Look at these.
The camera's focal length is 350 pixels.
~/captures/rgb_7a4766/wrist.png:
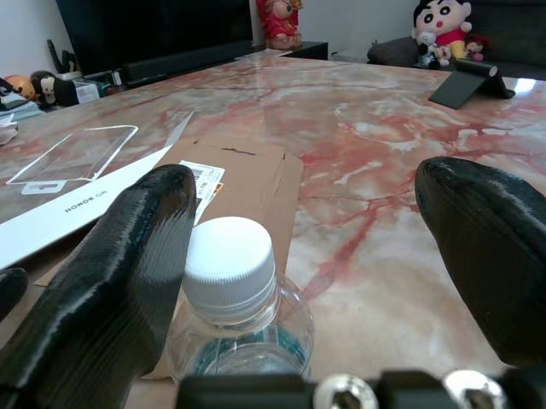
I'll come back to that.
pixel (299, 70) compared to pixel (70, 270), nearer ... pixel (70, 270)
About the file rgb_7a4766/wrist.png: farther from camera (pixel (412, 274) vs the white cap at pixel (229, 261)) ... pixel (412, 274)
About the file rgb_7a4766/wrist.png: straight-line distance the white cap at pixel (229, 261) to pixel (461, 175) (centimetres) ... 6.0
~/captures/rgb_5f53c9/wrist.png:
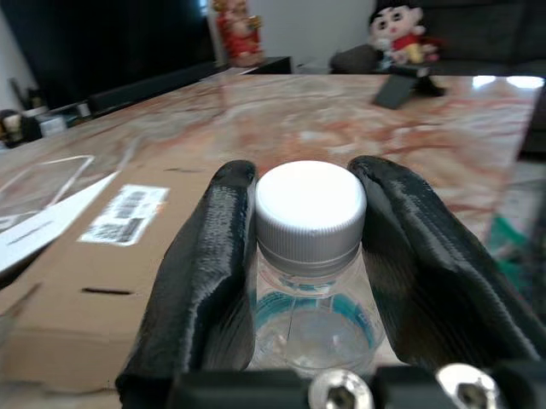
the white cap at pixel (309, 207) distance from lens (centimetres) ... 7.8
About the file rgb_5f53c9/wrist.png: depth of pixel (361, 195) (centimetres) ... 8.1
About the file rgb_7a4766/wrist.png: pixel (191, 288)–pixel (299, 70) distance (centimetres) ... 82.7
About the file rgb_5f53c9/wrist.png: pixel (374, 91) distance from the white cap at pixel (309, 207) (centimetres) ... 66.8
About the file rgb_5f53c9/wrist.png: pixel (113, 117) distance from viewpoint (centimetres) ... 85.7
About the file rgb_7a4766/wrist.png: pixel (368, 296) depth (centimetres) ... 24.4
